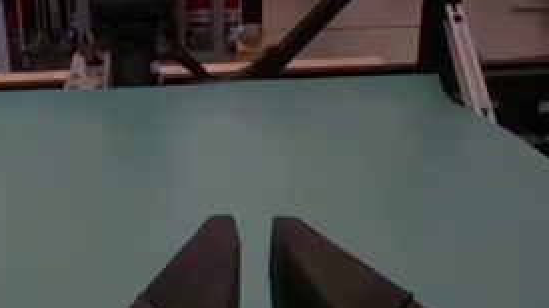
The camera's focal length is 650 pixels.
Measure how far the spot at (x=535, y=89) and the spot at (x=365, y=223) are from each other. (Unit: m) Just the number. 0.437
Please tell me whether the spot at (x=365, y=223) or the spot at (x=535, y=89) is farther from the camera. spot at (x=535, y=89)
From this vantage point, how far off is the spot at (x=453, y=239), in m? Just the number. 0.481
I want the one farther from the camera, the spot at (x=491, y=279) or the spot at (x=443, y=111). spot at (x=443, y=111)
Tell which is farther away: the spot at (x=215, y=125) or the spot at (x=377, y=257). spot at (x=215, y=125)
Say how far the spot at (x=443, y=111) is from the spot at (x=215, y=125). (Unit: m) Just the number. 0.250
Tell me the distance between the spot at (x=491, y=279) and the spot at (x=377, y=257). (Unit: m) Just the number. 0.073
